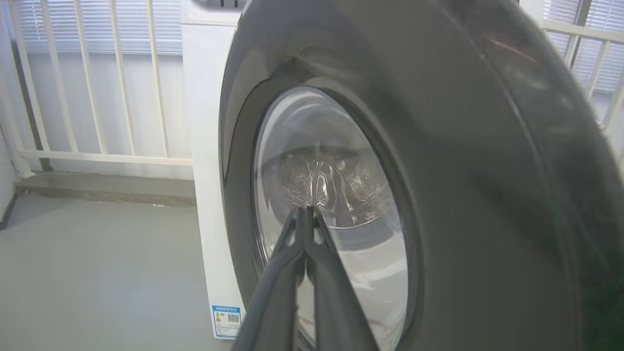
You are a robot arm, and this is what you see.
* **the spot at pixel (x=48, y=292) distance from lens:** 66.6 centimetres
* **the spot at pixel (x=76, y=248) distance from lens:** 85.1 centimetres
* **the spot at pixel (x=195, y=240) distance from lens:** 93.5 centimetres
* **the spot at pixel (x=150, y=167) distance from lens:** 130.0 centimetres
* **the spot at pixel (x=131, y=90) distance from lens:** 110.3 centimetres
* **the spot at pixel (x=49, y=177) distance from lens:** 125.1 centimetres
